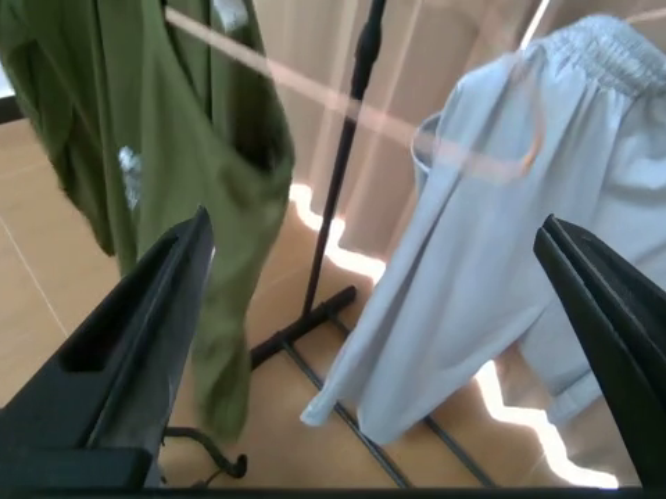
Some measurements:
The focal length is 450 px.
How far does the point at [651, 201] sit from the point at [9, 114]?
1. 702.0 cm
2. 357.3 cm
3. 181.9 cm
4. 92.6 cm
3. 181.9 cm
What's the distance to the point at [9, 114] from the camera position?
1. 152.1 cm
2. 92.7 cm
1. 152.1 cm
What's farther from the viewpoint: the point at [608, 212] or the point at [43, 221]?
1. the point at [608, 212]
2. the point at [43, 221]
2. the point at [43, 221]
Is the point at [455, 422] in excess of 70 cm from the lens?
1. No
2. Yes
2. Yes
